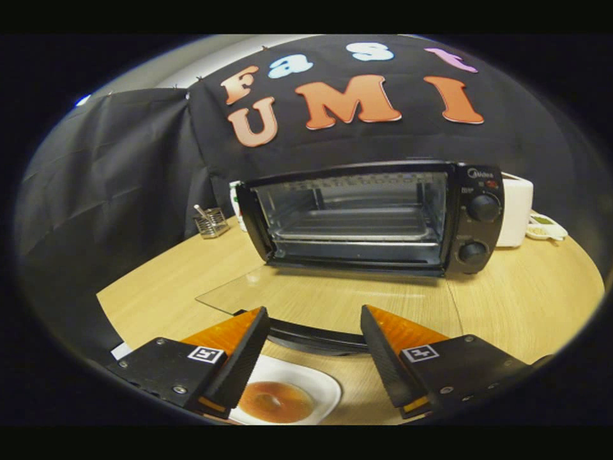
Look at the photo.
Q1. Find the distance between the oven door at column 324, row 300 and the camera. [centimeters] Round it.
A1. Roughly 26 centimetres from the viewpoint.

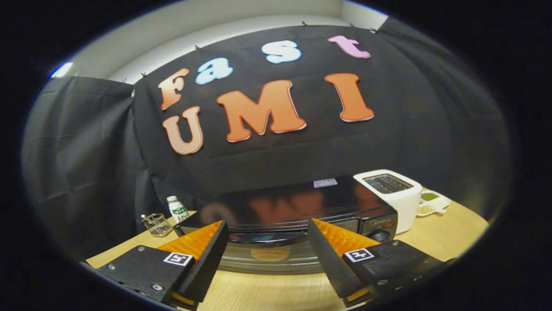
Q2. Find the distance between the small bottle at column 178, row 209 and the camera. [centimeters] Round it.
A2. Roughly 46 centimetres from the viewpoint.

